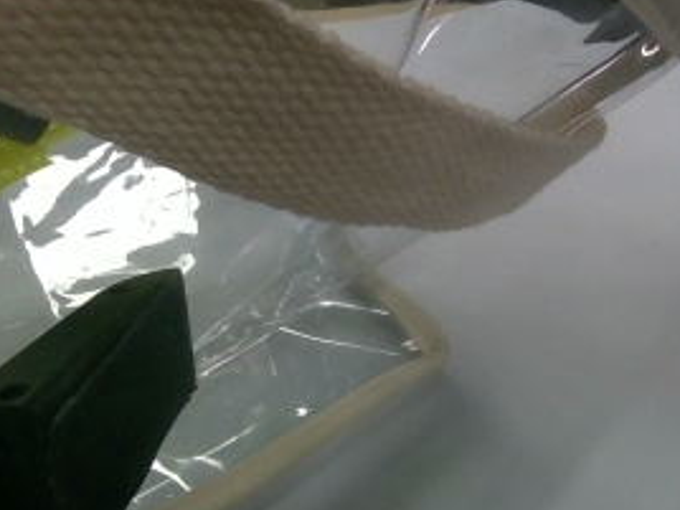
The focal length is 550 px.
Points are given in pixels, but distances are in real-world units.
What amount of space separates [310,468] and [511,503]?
2.36 inches

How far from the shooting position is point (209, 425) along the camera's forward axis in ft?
0.55

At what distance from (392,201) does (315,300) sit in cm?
13.3

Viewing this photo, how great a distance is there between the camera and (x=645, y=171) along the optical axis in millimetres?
331

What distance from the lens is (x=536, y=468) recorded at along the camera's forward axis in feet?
0.55

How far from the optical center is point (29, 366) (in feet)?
0.21

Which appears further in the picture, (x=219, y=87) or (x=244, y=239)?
(x=244, y=239)

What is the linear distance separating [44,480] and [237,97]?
4.5 centimetres

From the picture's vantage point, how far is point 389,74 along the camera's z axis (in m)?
0.06

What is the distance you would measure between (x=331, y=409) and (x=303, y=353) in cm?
2.9

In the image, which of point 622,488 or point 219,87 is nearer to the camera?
point 219,87

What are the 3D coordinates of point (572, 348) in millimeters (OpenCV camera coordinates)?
(91, 37, 208)

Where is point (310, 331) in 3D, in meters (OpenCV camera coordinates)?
(-0.010, 0.027, 0.200)

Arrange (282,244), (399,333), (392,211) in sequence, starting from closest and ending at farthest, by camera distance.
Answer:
(392,211), (399,333), (282,244)

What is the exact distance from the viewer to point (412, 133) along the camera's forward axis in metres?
0.07

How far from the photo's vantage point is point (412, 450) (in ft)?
0.56

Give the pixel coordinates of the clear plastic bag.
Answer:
(272, 293)

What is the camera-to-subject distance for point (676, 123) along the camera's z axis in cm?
39.8
